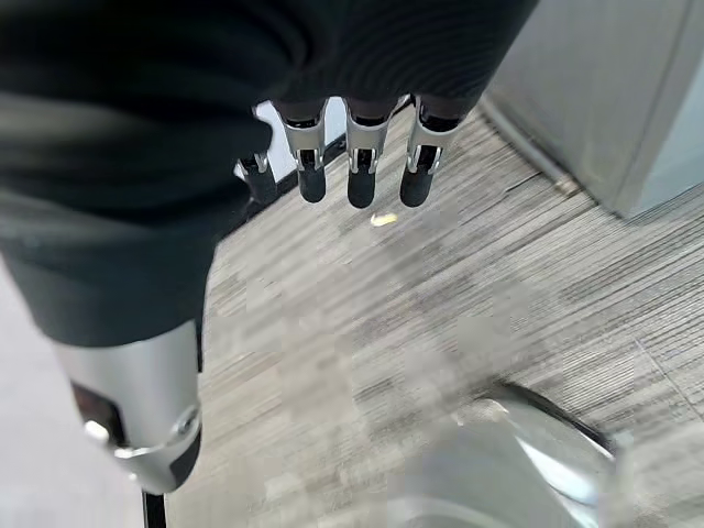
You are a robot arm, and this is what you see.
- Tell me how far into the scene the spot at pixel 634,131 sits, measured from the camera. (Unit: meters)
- 0.448 m
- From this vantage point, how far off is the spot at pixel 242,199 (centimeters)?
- 7.5 cm
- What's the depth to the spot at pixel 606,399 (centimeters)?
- 48.1 cm
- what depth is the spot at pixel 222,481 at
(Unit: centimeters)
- 78.3 cm
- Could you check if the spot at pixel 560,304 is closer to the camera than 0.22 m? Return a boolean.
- False
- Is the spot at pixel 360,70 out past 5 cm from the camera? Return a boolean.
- True
